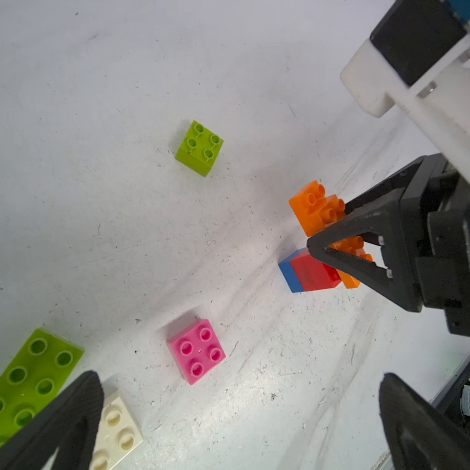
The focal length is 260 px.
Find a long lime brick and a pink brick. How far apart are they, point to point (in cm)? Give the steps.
Long lime brick: pixel (16, 393), depth ≈ 15.0 cm
Pink brick: pixel (196, 351), depth ≈ 19.1 cm
Offset in the image plane ≈ 9.6 cm
Depth offset = 19.1 - 15.0 = 4.1 cm
Distance = √(offset in the image plane² + depth offset²) = √(9.6² + 4.1²) = 10.4 cm
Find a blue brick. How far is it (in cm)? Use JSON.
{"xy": [286, 273], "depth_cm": 25.6}
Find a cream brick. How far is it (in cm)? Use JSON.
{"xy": [114, 431], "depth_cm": 16.1}
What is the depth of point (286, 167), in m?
0.294
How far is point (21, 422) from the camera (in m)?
0.148
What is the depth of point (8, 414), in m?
0.146
